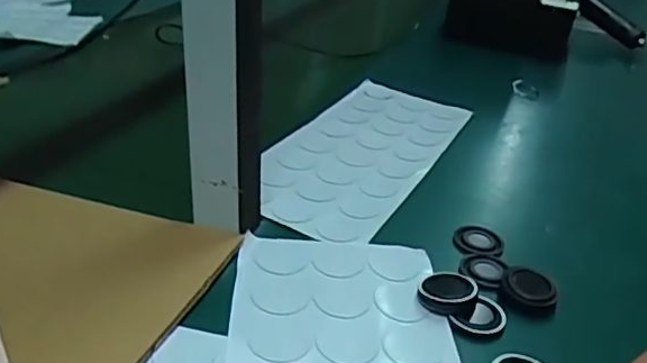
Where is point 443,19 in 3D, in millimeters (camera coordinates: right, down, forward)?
(189, -256, 989)

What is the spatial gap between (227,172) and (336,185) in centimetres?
14.0

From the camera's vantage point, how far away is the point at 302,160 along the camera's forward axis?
58.5 centimetres

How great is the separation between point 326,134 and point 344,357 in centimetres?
30.4

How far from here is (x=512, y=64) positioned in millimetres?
945

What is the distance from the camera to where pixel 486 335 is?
0.40 m

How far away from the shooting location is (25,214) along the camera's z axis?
0.47m

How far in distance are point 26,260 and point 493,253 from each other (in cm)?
33.8

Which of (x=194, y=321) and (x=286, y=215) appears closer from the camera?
(x=194, y=321)

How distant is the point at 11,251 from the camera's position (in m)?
0.43

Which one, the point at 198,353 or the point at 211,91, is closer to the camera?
the point at 198,353

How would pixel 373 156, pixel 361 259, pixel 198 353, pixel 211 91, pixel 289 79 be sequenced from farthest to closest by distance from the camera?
pixel 289 79, pixel 373 156, pixel 361 259, pixel 211 91, pixel 198 353

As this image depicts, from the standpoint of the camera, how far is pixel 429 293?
42.1cm

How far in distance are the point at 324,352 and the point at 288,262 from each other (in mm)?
86

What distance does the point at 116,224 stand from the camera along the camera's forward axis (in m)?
0.46

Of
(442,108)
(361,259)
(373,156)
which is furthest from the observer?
(442,108)

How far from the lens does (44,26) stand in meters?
0.95

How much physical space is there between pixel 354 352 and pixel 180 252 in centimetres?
14.2

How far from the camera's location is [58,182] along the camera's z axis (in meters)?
0.81

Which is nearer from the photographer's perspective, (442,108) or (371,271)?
(371,271)

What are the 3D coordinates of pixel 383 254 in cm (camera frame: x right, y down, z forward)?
(4.5, 5.4, 46.6)

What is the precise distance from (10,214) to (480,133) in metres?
0.47

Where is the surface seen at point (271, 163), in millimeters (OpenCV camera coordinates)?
(-47, -16, 565)
